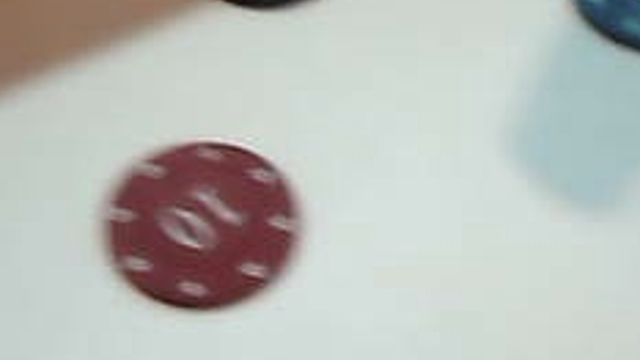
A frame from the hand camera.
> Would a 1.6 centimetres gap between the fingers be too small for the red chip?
Yep.
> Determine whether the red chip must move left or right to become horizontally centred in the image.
Right.
